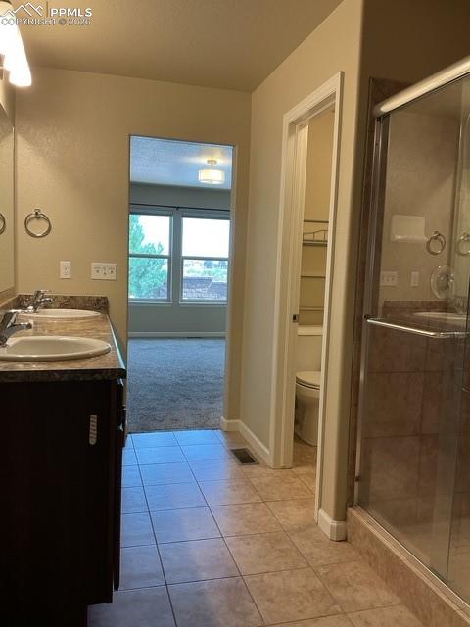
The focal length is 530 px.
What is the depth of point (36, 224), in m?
3.355
